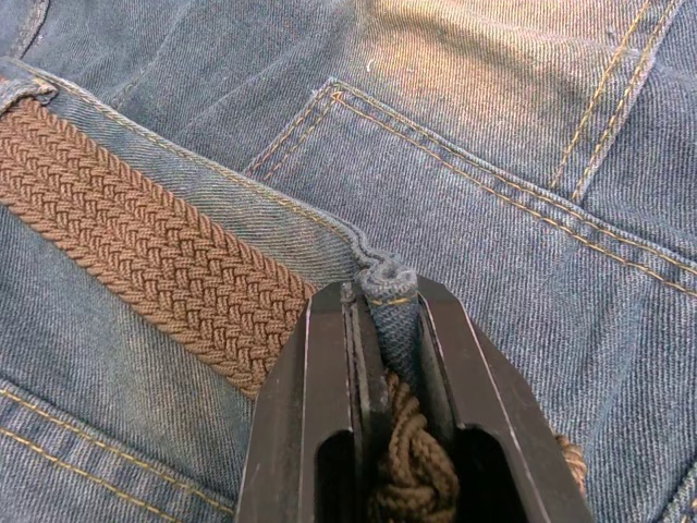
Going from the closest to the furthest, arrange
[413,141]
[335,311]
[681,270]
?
1. [335,311]
2. [681,270]
3. [413,141]

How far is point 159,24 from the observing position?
0.165 m

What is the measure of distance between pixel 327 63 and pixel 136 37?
0.081 m

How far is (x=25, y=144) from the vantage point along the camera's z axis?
0.130 metres

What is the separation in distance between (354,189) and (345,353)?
0.067m

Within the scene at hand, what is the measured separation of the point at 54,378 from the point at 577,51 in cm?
17.2

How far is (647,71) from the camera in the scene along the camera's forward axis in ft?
0.387

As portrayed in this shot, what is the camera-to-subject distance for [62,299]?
0.396 ft

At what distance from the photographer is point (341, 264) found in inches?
3.99

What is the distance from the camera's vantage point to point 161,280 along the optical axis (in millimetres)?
105

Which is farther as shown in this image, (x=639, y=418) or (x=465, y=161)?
(x=465, y=161)

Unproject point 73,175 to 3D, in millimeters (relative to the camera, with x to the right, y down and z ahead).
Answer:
(-77, -22, 120)

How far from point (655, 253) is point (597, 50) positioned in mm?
64

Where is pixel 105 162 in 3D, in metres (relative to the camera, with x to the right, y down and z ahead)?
(-0.068, -0.026, 0.121)

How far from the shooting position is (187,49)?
0.512 feet

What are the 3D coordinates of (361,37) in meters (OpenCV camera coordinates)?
(0.005, -0.074, 0.146)

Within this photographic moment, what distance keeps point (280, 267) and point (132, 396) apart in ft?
0.162

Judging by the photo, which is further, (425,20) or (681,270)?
(425,20)

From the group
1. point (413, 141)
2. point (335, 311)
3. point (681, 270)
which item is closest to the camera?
point (335, 311)

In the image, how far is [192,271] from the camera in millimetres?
104

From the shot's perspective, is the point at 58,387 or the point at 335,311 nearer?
the point at 335,311

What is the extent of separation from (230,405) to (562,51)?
13.5 cm

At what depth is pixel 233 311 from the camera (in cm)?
9.9
